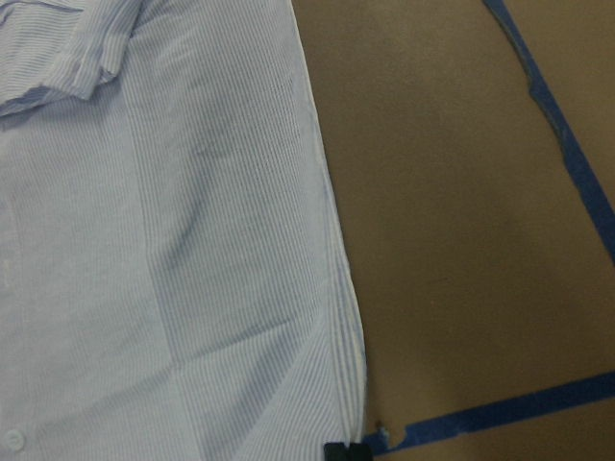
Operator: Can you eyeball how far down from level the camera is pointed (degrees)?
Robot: 69
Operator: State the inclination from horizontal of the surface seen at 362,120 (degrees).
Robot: 0
